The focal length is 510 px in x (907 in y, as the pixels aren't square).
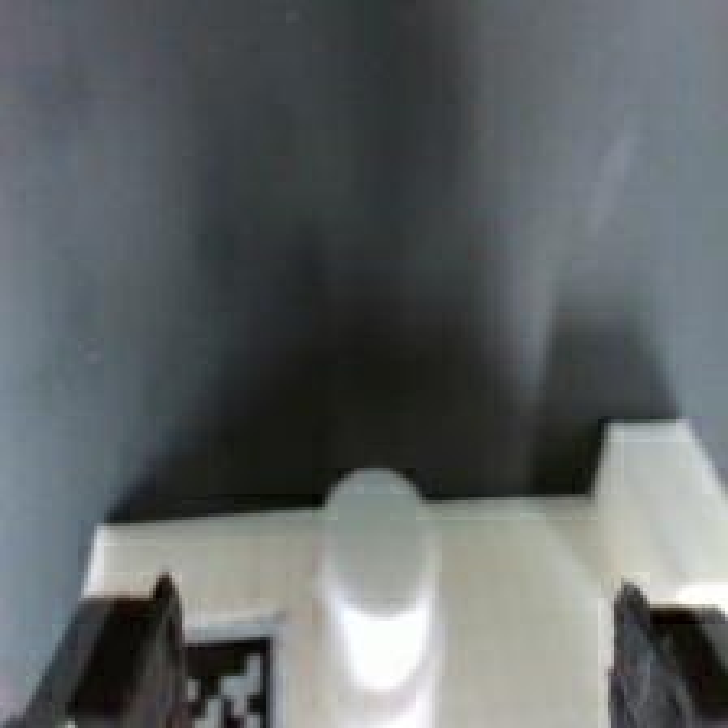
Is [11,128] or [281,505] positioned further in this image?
[281,505]

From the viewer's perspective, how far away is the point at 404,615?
8.2cm

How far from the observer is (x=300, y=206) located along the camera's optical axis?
98 mm

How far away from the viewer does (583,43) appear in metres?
0.09

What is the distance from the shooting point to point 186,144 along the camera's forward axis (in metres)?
0.09

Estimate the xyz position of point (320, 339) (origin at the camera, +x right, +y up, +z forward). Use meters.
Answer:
(-0.010, 0.002, 0.109)

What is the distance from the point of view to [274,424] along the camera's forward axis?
0.12 m

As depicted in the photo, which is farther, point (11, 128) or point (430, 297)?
point (430, 297)

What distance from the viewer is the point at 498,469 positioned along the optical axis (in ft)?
0.42

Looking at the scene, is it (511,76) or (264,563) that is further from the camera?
(264,563)

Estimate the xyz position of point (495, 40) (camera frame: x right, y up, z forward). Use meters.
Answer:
(0.023, 0.032, 0.092)

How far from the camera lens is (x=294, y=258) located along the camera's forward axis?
0.334 ft

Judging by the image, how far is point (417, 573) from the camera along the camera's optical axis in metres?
0.09

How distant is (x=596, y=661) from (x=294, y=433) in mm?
71

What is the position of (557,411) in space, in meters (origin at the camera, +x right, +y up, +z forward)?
(0.045, -0.007, 0.123)

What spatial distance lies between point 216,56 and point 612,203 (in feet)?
0.26

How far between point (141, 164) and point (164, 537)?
5.0 cm

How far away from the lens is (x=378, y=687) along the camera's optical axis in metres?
0.09

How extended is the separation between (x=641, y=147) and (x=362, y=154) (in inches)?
2.20

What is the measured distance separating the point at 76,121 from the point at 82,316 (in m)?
0.02

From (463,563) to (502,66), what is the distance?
0.205 ft
